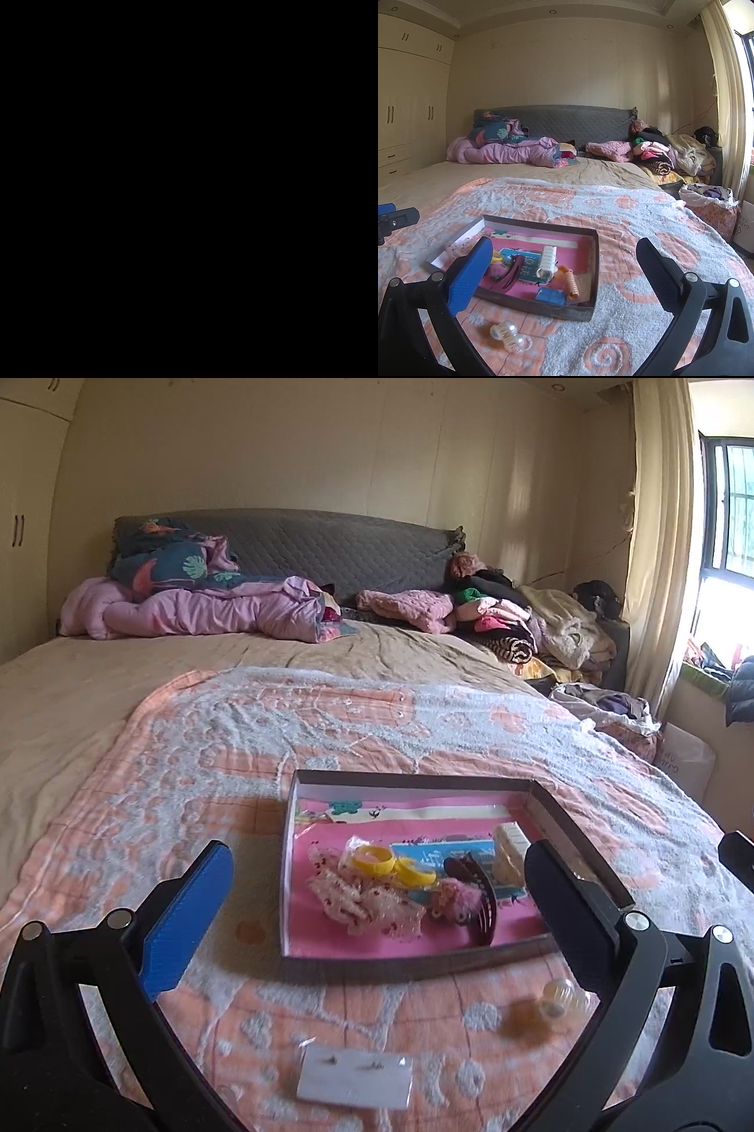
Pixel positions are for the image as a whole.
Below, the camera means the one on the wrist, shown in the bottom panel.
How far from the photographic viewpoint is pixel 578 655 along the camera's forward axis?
155.8 cm

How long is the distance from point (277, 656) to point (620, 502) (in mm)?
2243

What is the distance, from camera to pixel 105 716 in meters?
0.508

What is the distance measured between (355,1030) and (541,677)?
68.91 inches

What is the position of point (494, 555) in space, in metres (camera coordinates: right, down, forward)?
(0.808, -1.363, 2.097)

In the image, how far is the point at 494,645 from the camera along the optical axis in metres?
1.605

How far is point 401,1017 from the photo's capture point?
0.190 meters

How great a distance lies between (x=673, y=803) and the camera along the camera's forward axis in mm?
486

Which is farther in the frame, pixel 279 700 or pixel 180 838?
pixel 279 700

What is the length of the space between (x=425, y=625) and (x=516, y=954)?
1.576 meters

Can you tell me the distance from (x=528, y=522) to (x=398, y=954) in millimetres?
2723

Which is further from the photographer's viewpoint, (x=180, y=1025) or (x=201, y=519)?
(x=201, y=519)

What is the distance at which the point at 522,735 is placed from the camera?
2.231ft

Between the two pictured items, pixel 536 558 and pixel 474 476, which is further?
pixel 536 558

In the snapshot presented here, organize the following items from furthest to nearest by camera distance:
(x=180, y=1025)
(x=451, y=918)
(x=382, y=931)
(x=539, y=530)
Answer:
(x=539, y=530) > (x=451, y=918) > (x=382, y=931) > (x=180, y=1025)

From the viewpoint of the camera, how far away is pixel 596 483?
1571 mm

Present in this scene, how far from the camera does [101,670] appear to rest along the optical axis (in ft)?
2.388

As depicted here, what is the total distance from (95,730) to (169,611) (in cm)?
83.9

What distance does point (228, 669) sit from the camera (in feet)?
2.296

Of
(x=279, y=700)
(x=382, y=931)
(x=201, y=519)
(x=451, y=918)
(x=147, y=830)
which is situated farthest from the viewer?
(x=201, y=519)

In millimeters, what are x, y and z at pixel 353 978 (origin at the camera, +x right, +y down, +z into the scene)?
(-15, 149, 205)

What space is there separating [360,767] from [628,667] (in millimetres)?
1835

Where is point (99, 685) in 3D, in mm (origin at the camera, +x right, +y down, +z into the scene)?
(-638, -154, 633)
